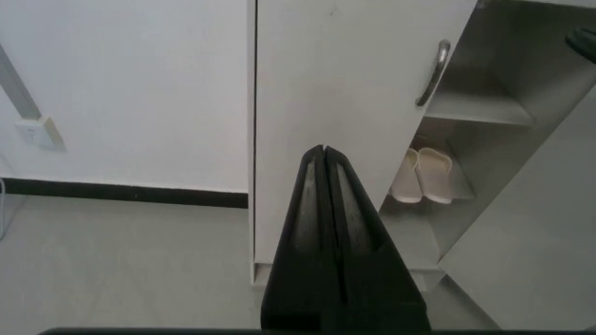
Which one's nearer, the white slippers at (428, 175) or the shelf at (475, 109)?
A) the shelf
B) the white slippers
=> A
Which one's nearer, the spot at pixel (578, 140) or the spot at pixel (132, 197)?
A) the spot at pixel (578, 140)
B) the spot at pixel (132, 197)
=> A
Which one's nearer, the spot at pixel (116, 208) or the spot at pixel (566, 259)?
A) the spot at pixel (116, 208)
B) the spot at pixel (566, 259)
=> B
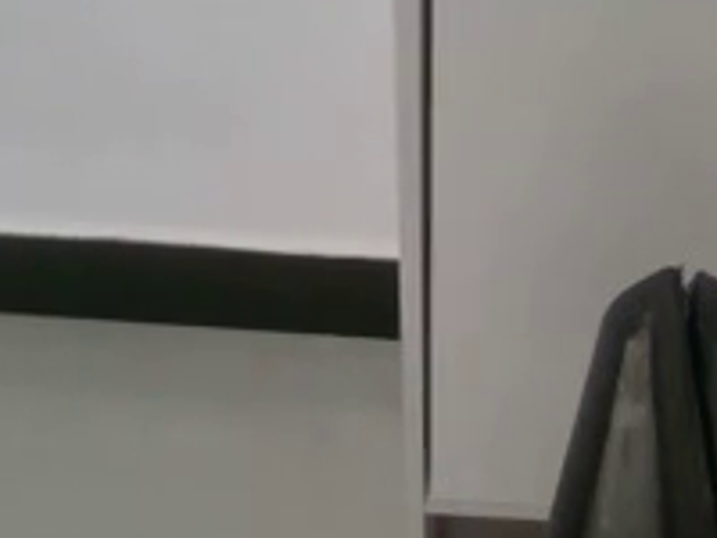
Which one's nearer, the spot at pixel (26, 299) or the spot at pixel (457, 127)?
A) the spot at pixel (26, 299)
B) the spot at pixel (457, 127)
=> B
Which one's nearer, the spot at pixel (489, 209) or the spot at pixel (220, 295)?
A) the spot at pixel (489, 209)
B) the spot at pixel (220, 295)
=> A
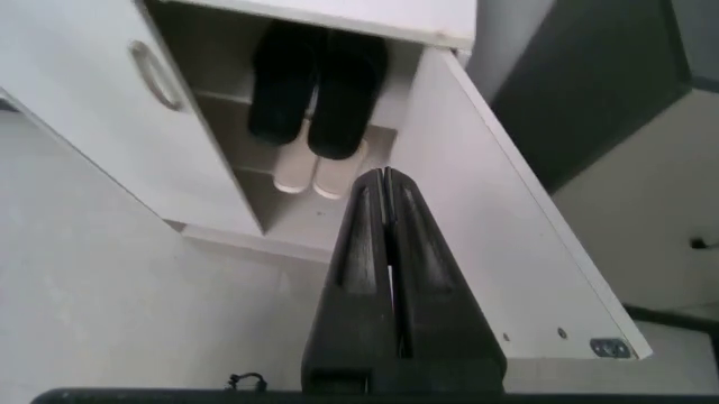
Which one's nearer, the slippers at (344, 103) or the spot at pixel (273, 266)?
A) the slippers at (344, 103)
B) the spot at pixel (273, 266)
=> A
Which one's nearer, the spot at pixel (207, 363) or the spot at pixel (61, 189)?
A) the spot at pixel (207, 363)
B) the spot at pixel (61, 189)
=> A
